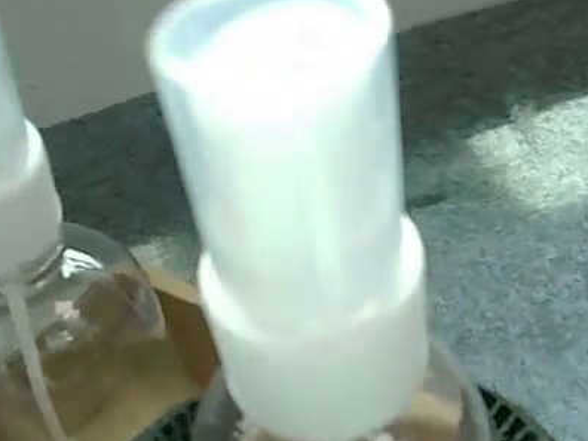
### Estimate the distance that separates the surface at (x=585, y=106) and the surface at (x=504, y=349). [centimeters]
14.4cm

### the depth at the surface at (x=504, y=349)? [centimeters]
21.3cm

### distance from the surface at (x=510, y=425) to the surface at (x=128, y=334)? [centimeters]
7.3cm

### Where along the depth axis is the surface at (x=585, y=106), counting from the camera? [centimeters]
30.2cm

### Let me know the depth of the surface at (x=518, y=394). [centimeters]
20.1cm

